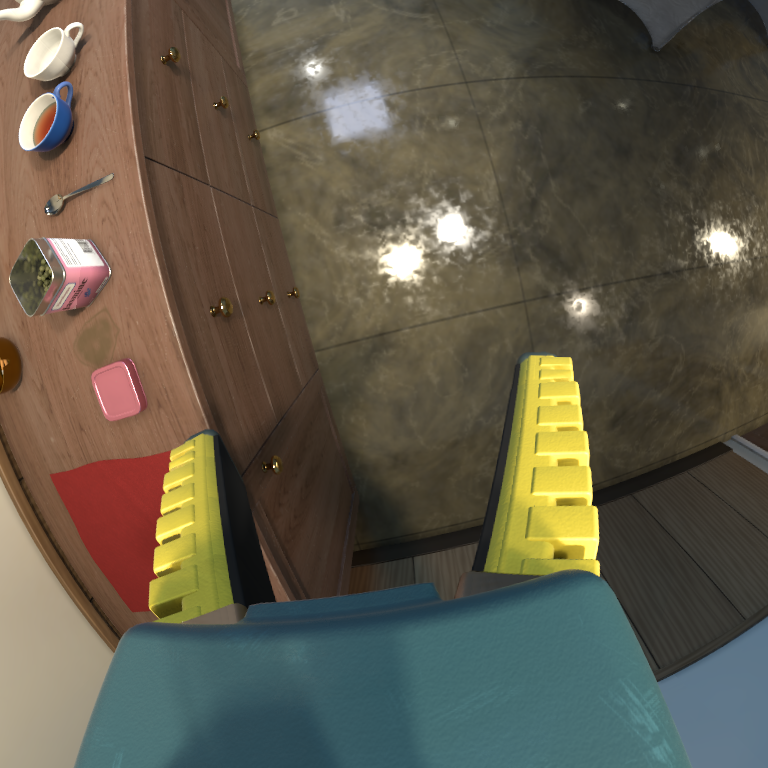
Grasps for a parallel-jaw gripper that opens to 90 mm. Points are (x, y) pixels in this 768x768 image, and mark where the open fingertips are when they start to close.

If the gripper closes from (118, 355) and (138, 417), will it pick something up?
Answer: Yes

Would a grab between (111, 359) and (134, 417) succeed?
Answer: Yes

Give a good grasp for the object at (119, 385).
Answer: [[108, 359], [133, 418]]

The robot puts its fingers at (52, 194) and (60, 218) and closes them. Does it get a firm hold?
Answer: Yes

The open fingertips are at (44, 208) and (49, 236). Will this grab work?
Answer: No

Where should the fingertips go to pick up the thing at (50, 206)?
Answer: [[53, 192], [59, 219]]

